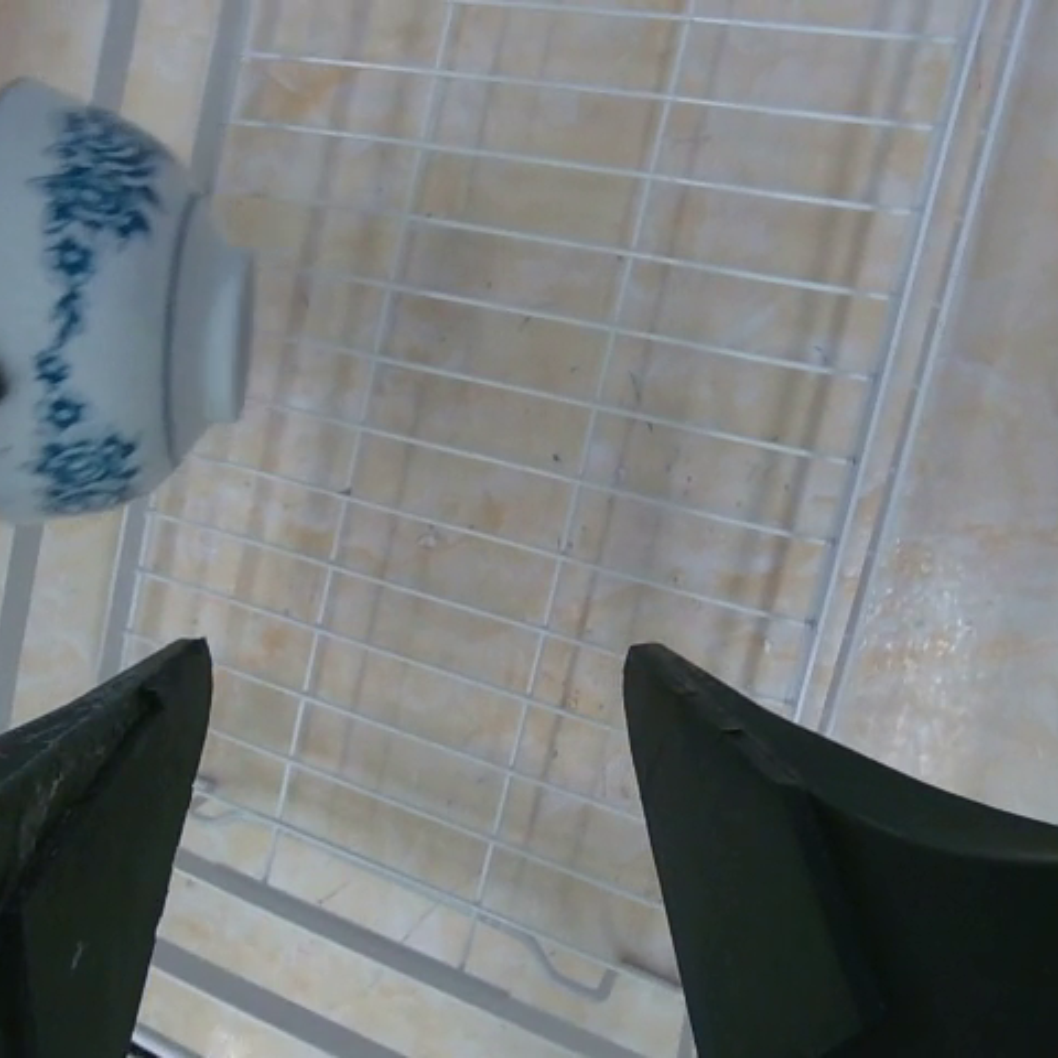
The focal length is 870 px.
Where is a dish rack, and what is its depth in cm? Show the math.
Location: (587, 395)
Edges: (239, 426), (878, 546)
Span in the image = √((878 − 239)² + (546 − 426)²) = 650 px
Actual span ≈ 26.6 cm
Depth = focal length × actual span ÷ span in the image = 870 × 26.6 ÷ 650 = 35.6 cm
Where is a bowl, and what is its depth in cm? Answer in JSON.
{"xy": [98, 285], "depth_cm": 19.2}
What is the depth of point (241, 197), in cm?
38.8
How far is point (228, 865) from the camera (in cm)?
39.9
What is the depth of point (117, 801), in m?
0.106
